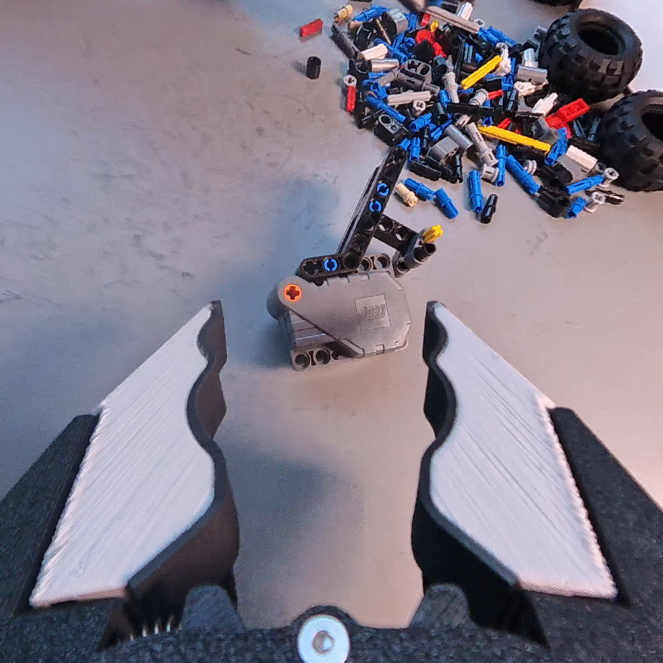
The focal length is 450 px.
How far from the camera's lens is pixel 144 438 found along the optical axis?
0.274ft

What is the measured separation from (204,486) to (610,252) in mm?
237

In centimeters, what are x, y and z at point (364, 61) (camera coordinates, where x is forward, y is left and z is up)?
(25.2, -1.8, 14.5)

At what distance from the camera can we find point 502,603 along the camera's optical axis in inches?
2.46

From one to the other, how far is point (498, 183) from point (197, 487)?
0.724 ft

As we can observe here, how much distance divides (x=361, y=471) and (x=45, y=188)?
181 mm

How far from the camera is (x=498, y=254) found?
222 mm

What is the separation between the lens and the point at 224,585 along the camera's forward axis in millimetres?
142

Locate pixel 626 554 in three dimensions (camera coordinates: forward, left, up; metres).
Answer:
(0.064, -0.043, -0.032)

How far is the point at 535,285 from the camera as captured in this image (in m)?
0.22

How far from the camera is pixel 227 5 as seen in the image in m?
0.27

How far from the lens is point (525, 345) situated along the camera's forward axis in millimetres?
204

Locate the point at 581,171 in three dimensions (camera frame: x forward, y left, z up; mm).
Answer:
(253, -137, 87)

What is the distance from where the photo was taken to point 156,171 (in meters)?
0.21

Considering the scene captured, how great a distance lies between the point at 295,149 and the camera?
230mm

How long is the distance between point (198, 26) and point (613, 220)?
0.25 meters
